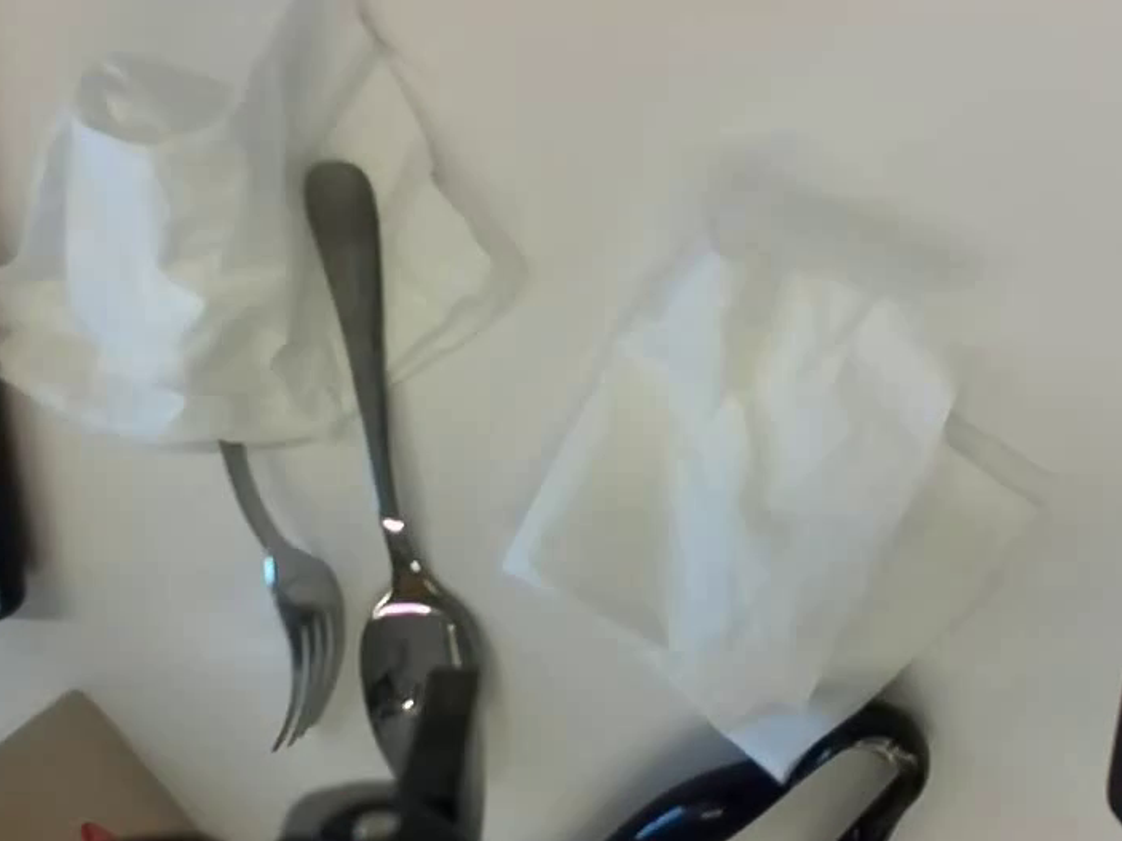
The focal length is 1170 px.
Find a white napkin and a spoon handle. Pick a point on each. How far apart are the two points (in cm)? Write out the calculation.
White napkin: at (158, 313), depth ~ 29.0 cm
Spoon handle: at (335, 185), depth ~ 30.6 cm
Offset in the image plane ~ 5.5 cm
Depth offset = 30.6 - 29.0 = 1.6 cm
Total distance = sqrt(offset in the image plane**2 + depth offset**2) = sqrt(5.5**2 + 1.6**2) = 5.7 cm
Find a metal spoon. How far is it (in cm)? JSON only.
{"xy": [420, 640], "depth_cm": 34.2}
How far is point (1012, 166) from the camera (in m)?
0.273
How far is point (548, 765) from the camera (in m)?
0.362
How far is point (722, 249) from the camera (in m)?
0.293
